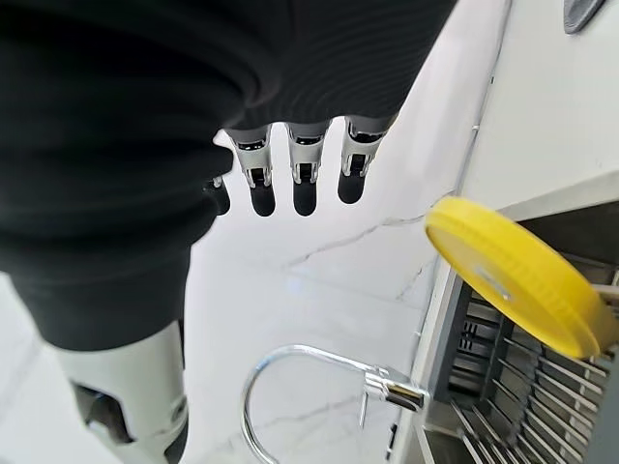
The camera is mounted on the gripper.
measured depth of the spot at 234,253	70.3 centimeters.
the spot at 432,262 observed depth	59.9 centimeters.
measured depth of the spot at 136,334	6.9 centimeters.
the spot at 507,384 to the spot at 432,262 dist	23.9 centimeters.
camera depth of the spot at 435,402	47.4 centimeters.
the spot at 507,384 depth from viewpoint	42.2 centimeters.
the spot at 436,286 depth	60.0 centimeters.
